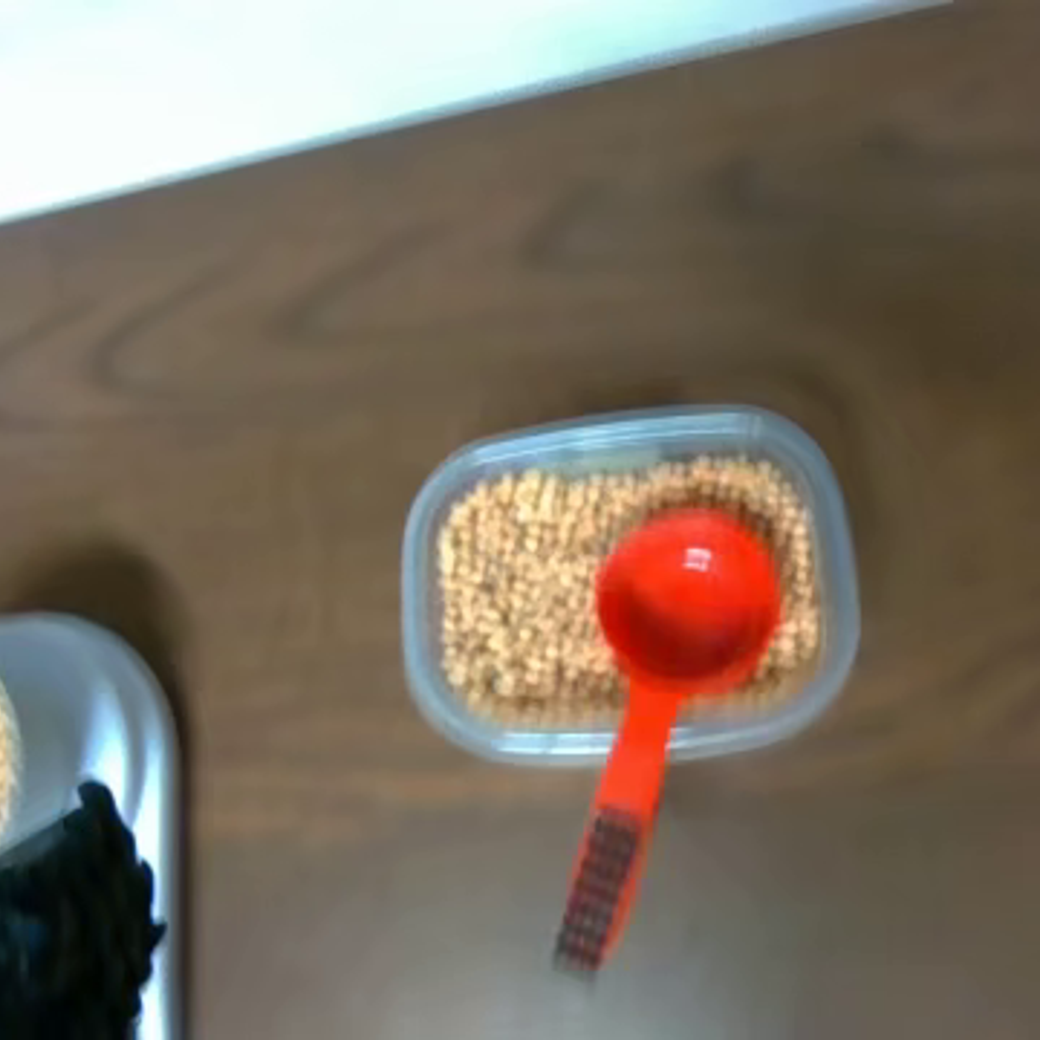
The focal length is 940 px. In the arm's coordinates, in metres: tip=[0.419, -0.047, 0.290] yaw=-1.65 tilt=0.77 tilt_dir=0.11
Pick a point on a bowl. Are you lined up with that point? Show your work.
Bowl: at (631, 437)
Going straight down, the gripper lands at: (712, 838)
Offset right in the picture ≈ -0.021 m
Offset up in the picture ≈ 0.142 m
Picture right, in the arm's axes = (cos(yaw), sin(yaw)) = (cos(-1.65), sin(-1.65)) = (-0.079, -0.997)
Picture up, in the arm's axes = (-sin(yaw), cos(yaw)) = (0.997, -0.079)
Move = offset right × picture right + offset up × picture up = -0.021 × (-0.079, -0.997) + 0.142 × (0.997, -0.079) = (0.143, 0.010) m
New position = tip + move = (0.419, -0.047) + (0.143, 0.010) = (0.562, -0.037) m
Distance to move = √(0.143² + 0.010²) = 0.143 m
Lined up (within 0.02 m)? 0.143 ≥ 0.02, so no
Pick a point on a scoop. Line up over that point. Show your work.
Scoop: at (689, 596)
Going straight down, the gripper lands at: (712, 838)
Offset right in the picture ≈ -0.003 m
Offset up in the picture ≈ 0.084 m
Picture right, in the arm's axes = (cos(yaw), sin(yaw)) = (cos(-1.65), sin(-1.65)) = (-0.079, -0.997)
Picture up, in the arm's axes = (-sin(yaw), cos(yaw)) = (0.997, -0.079)
Move = offset right × picture right + offset up × picture up = -0.003 × (-0.079, -0.997) + 0.084 × (0.997, -0.079) = (0.084, -0.004) m
New position = tip + move = (0.419, -0.047) + (0.084, -0.004) = (0.503, -0.051) m
Distance to move = √(0.084² + (-0.004)²) = 0.084 m
Lined up already (within 0.02 m)? 0.084 ≥ 0.02, so no
